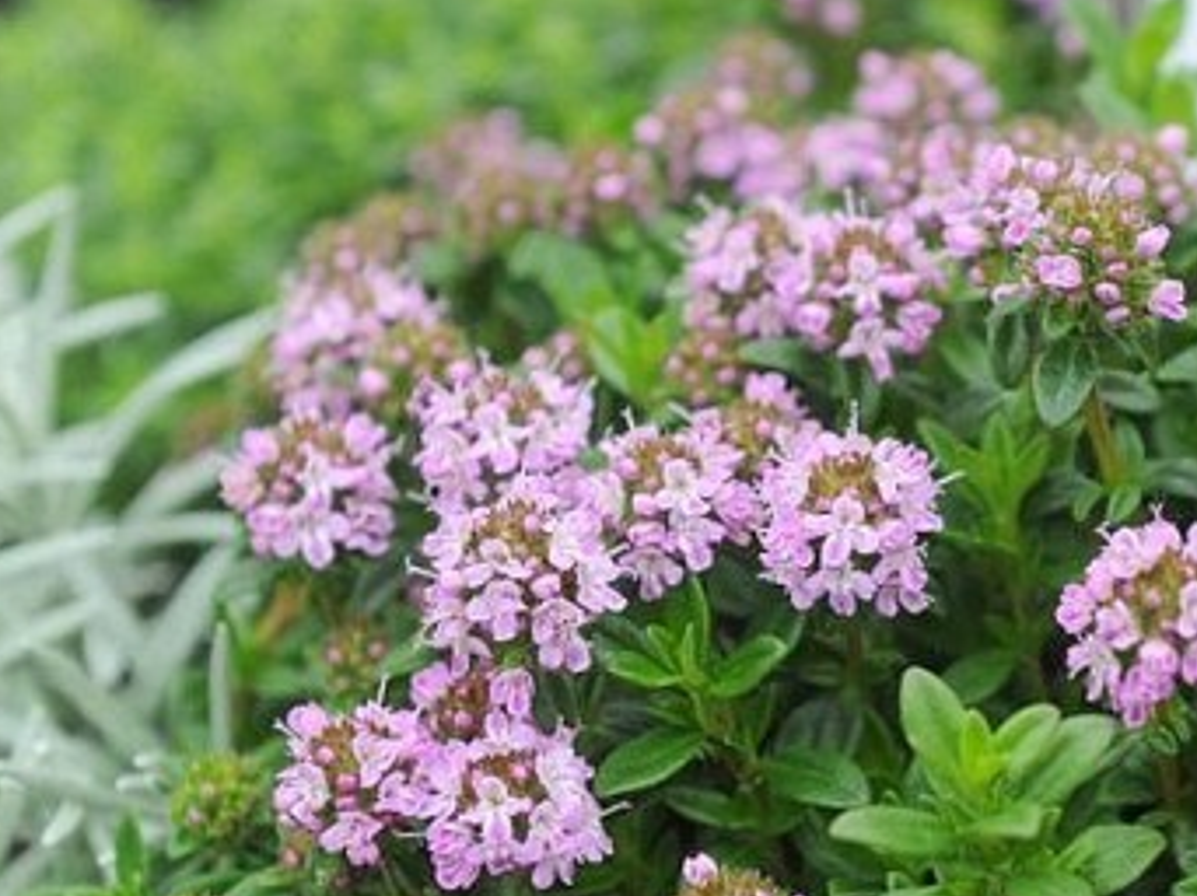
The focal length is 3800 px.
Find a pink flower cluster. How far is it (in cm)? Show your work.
Location: (446, 782)
Opposite edges: (285, 764), (600, 806)
Span in the image = √((600 - 285)² + (806 - 764)²) = 318 px
Physical span ≈ 2.5 cm
Distance = focal length × physical span / span in the image = 3800 × 2.5 / 318 = 29.9 cm
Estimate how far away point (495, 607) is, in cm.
29.8
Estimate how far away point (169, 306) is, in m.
0.451
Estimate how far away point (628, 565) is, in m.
0.306
